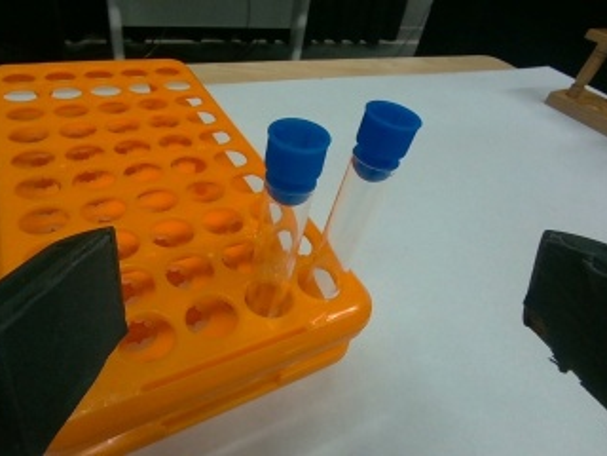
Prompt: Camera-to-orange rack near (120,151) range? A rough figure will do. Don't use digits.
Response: Twenty-two centimetres.

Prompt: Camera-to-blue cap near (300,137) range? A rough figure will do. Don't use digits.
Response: Eleven centimetres.

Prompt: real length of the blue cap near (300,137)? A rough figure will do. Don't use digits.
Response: Two centimetres.

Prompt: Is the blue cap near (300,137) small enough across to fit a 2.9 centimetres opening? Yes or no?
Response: Yes.

